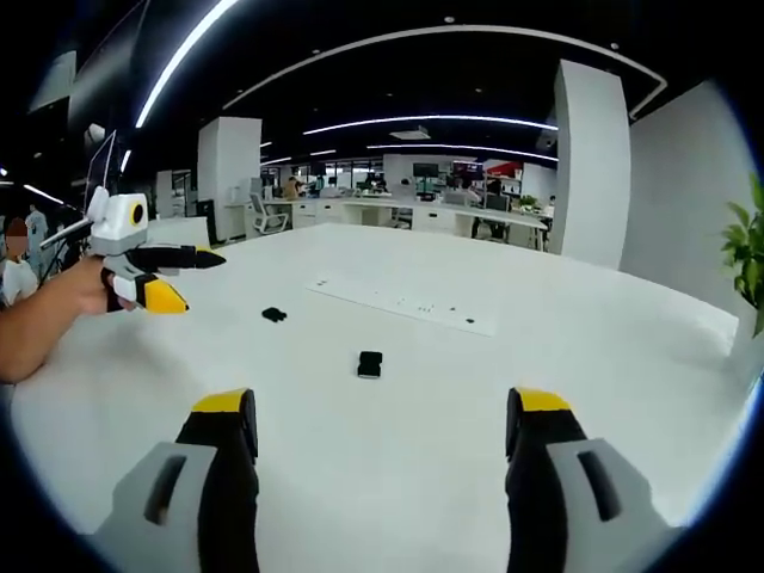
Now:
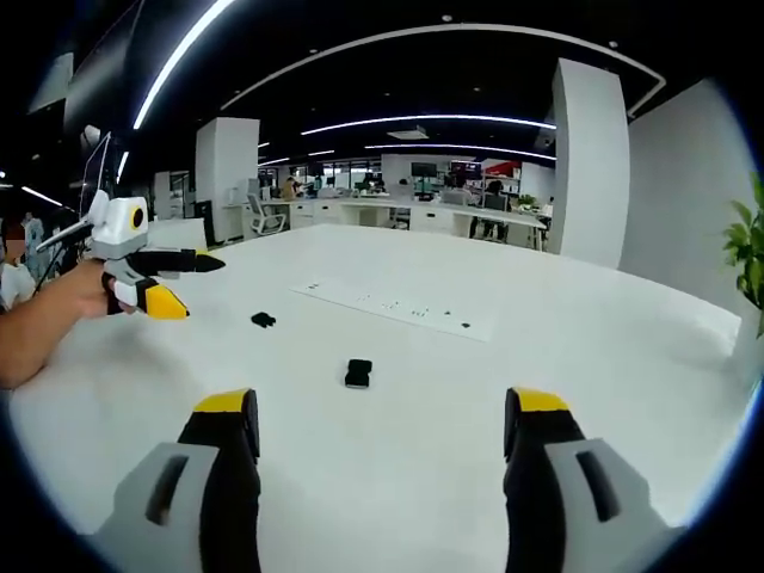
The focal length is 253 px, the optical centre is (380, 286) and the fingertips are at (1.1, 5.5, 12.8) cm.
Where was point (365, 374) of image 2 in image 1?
[377, 365]
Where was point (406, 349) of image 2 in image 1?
[413, 343]
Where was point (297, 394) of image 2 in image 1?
[308, 386]
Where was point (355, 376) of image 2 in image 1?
[366, 367]
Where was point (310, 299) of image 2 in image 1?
[319, 295]
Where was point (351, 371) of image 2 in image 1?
[362, 363]
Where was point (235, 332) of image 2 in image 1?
[239, 328]
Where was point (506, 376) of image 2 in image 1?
[509, 374]
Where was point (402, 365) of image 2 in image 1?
[410, 359]
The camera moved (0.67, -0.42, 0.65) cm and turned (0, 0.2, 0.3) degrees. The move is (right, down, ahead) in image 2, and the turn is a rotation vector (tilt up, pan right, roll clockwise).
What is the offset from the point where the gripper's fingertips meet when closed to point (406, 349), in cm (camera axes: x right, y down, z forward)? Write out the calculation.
In image 1: (413, 343)
Lens distortion: small
With the camera's turn undone = (413, 343) rotated by (0, -0.2, -0.3) degrees = (412, 343)
Shift in x = 412 − 406 = 6 px, too small to triangulate
Depth ≈ 24.4 cm
Right of the camera ≈ 2.6 cm
Down from the camera ≈ 6.3 cm
From the fingertips = (right, down, depth) − fingertips = (2.6, 6.3, 24.4) − (1.1, 5.5, 12.8) = (1.5, 0.8, 11.6) cm
Between the fingers? no
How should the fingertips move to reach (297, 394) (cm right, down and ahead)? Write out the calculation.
In image 1: (308, 386)
Lens distortion: too large to triangulate
Depth ≈ 18.1 cm
Right of the camera ≈ -6.6 cm
Down from the camera ≈ 8.7 cm
From the fingertips = (right, down, depth) − fingertips = (-6.6, 8.7, 18.1) − (1.1, 5.5, 12.8) = (-7.7, 3.2, 5.3) cm
Between the fingers? no
